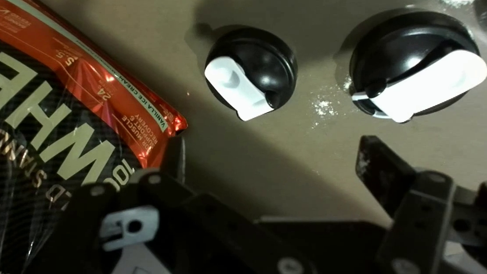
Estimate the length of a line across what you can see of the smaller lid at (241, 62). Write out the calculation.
Actual size ~ 9.3 cm
Edge pixels: (217, 41), (287, 102)
Apparent size = sqrt((287 - 217)**2 + (102 - 41)**2) = 93 px
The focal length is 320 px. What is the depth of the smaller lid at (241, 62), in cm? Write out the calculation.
Depth = focal length * actual size / apparent size = 320 * 9.3 / 93 = 32.0 cm
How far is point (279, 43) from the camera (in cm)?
30.7
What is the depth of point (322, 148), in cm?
38.5
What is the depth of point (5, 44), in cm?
29.6
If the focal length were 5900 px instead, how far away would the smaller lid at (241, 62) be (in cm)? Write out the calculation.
Depth = focal length * actual size / apparent size = 5900 * 9.3 / 93 = 590.0 cm
